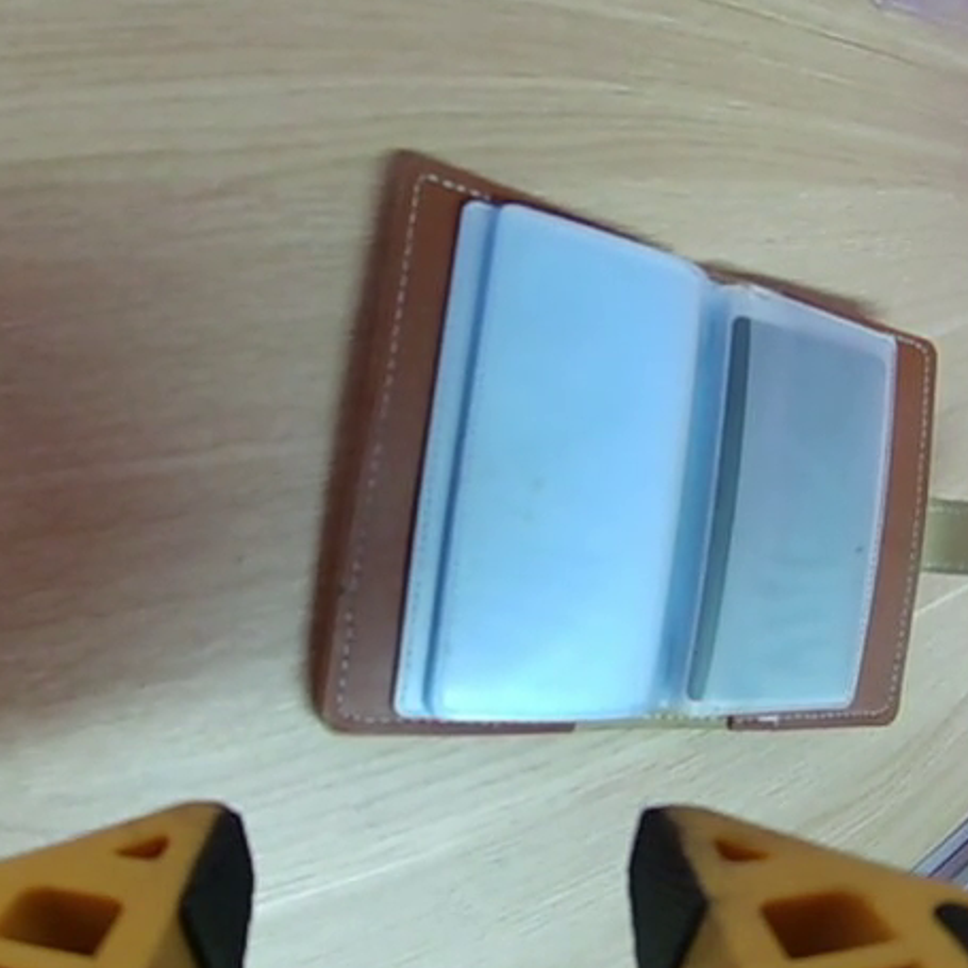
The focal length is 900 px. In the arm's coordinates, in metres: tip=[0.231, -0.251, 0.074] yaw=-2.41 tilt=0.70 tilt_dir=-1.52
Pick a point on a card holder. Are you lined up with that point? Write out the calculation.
Card holder: at (513, 581)
Where the gripper would land if lowered straight down: (254, 697)
Error right in the image ≈ 0.045 m
Error up in the image ≈ 0.020 m
Image right, in the arm's axes = (cos(yaw), sin(yaw)) = (cos(-2.41), sin(-2.41)) = (-0.744, -0.668)
Image up, in the arm's axes = (-sin(yaw), cos(yaw)) = (0.668, -0.744)
Move = error right * image right + error up * image up = 0.045 * (-0.744, -0.668) + 0.020 * (0.668, -0.744) = (-0.020, -0.045) m
Target = tip + move = (0.231, -0.251) + (-0.020, -0.045) = (0.211, -0.296) m
Length of the move = sqrt((-0.020)^2 + (-0.045)^2) = 0.049 m
Lined up (within 0.02 m)? 0.049 >= 0.02, so no
